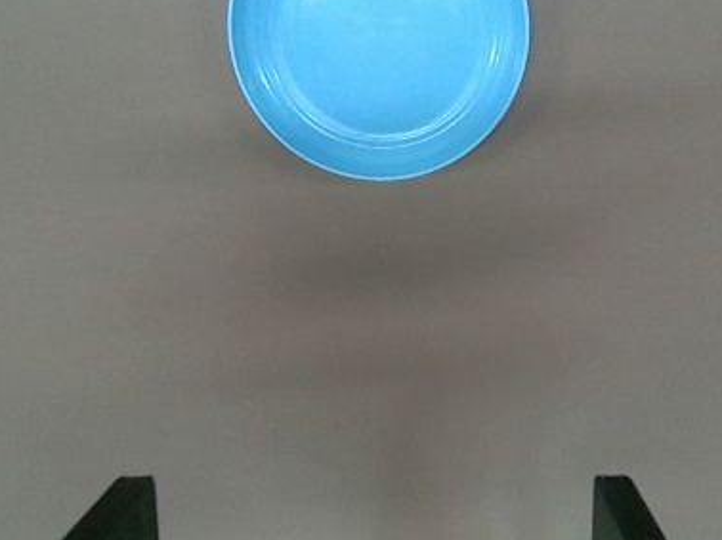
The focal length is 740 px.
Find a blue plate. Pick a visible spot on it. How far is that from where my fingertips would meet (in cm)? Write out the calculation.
Where the fingertips would meet: at (377, 492), depth ≈ 16.4 cm
Blue plate: at (377, 12), depth ≈ 49.8 cm
Ahead = object depth - fingertip depth = 49.8 - 16.4 = 33.4 cm
Right of the fingertips ≈ -2.1 cm
Down from the fingertips ≈ -19.7 cm
Distance = sqrt(ahead^2 + right^2 + down^2) = sqrt(33.4^2 + (-2.1)^2 + (-19.7)^2) = 38.8 cm
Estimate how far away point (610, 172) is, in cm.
54.5
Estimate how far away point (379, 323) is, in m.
0.580
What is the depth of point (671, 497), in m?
0.644
